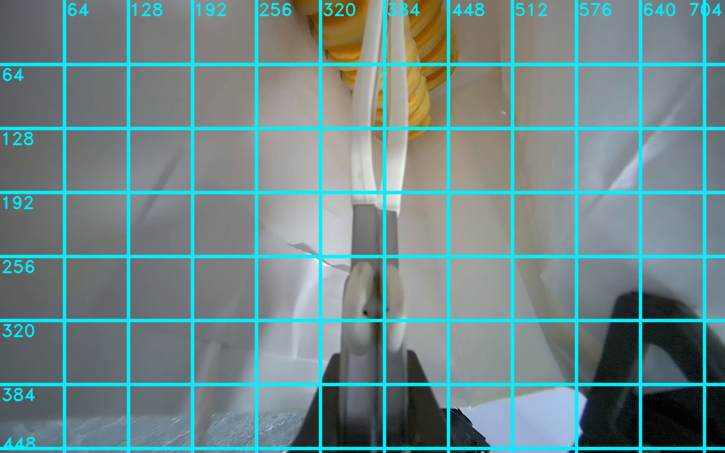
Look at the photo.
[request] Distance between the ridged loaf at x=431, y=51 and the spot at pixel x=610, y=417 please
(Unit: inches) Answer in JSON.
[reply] {"result_in": 9}
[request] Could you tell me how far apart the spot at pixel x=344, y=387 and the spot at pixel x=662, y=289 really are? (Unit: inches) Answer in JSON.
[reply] {"result_in": 4}
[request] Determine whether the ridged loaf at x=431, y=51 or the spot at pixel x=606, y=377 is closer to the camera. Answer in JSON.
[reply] {"result": "spot at pixel x=606, y=377"}
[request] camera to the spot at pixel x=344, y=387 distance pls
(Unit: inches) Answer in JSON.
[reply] {"result_in": 3}
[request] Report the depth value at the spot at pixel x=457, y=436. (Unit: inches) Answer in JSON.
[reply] {"result_in": 14}
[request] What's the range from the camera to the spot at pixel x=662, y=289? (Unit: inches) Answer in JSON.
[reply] {"result_in": 3}
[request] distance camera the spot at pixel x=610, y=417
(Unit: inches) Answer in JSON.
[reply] {"result_in": 4}
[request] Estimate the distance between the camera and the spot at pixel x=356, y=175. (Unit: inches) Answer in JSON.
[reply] {"result_in": 3}
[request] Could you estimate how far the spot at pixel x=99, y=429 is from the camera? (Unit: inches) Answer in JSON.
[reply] {"result_in": 6}
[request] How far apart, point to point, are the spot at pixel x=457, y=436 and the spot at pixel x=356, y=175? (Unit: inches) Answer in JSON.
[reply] {"result_in": 17}
